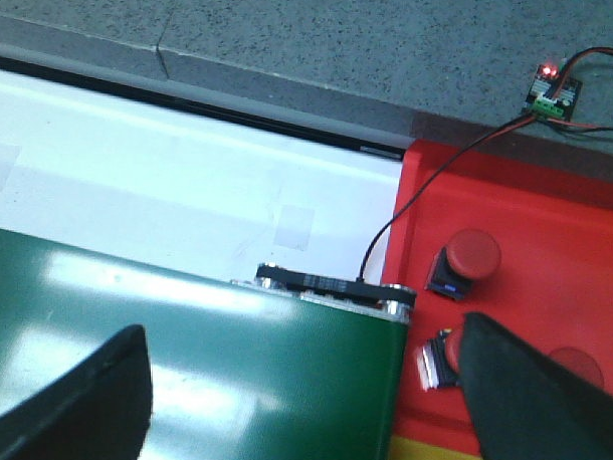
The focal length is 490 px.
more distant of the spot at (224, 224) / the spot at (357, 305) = spot at (224, 224)
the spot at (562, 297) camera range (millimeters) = 422
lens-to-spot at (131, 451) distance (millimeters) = 101
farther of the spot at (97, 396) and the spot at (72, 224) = spot at (72, 224)
